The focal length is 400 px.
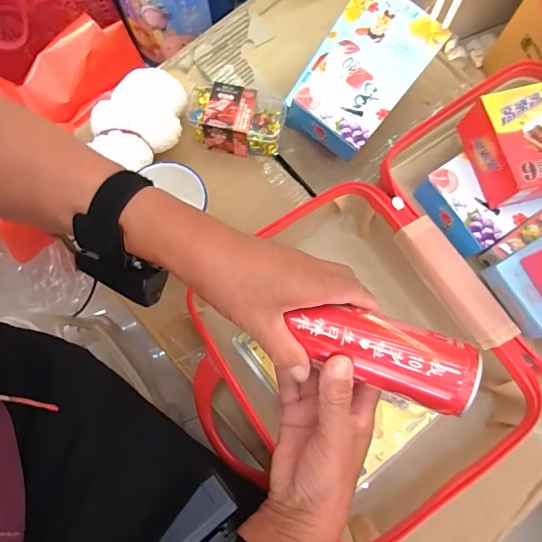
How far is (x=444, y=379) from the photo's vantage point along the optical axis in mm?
286

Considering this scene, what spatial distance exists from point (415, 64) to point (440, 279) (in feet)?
0.833

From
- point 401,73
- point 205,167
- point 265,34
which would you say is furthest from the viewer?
point 265,34

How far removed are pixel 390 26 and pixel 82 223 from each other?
0.418 m

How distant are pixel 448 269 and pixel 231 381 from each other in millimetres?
251

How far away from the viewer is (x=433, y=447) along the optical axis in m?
0.429

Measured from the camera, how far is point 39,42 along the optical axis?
0.633 meters

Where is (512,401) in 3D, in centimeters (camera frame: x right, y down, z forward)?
(24.1, 13.1, 40.3)

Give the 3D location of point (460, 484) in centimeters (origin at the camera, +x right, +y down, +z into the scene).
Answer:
(17.0, 19.3, 35.8)

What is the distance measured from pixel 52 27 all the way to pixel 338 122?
1.573 feet

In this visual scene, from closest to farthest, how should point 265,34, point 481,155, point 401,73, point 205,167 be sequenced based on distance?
point 481,155, point 401,73, point 205,167, point 265,34

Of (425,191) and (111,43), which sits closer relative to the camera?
(425,191)

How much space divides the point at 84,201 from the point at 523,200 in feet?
1.371

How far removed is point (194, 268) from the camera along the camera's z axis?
27.2 cm

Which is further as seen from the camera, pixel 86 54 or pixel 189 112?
pixel 86 54

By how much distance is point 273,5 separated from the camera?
1.972ft

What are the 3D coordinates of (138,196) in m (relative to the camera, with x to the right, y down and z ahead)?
(-0.089, -0.049, 0.270)

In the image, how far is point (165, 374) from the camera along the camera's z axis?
738mm

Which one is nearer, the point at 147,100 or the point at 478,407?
the point at 478,407

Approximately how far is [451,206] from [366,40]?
218 millimetres

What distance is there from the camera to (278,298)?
0.916 ft

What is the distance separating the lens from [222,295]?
0.277 m

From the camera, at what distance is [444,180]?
0.434 m
